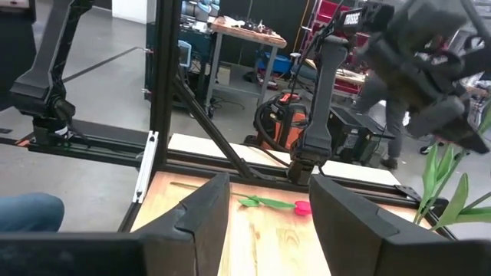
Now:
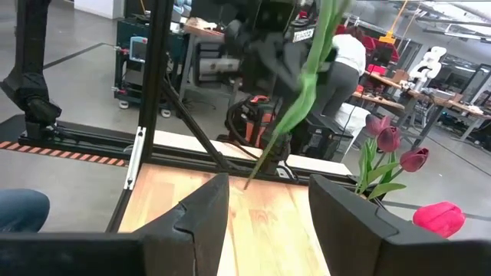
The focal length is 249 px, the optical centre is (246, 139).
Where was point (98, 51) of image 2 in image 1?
[132, 55]
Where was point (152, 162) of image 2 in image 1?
[166, 170]
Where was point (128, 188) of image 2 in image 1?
[137, 202]
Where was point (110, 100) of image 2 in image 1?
[140, 101]
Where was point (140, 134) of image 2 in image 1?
[152, 139]
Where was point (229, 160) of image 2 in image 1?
[253, 168]
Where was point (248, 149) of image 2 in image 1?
[276, 155]
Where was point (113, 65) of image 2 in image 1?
[143, 67]
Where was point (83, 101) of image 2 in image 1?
[115, 103]
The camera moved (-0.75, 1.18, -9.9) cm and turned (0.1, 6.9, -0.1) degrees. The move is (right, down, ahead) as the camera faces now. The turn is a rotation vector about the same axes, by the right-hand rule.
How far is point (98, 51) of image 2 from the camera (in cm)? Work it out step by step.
Match in image 1: (132, 55)
Lens distortion: small
With the camera's turn undone = (132, 55) rotated by (-0.1, -6.9, 0.1) degrees = (94, 50)
Disparity in x = 94 - 98 = -4 px, too small to triangulate
Estimated depth ≈ 388.2 cm
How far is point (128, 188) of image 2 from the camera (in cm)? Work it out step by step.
Match in image 1: (137, 202)
Lens distortion: small
With the camera's turn undone = (137, 202) rotated by (-0.1, -6.9, 0.1) degrees = (99, 206)
Disparity in x = 99 - 128 = -29 px
Pixels from centre = 99 - 246 = -147 px
Depth = (focal length × move right - pixels from centre × move ahead) / disparity = (249 × (-0.75) - (-147) × (-9.9)) / (-29) = (-186.75 - 1455.3) / (-29) = -1642.05 / (-29) = 56.6 cm
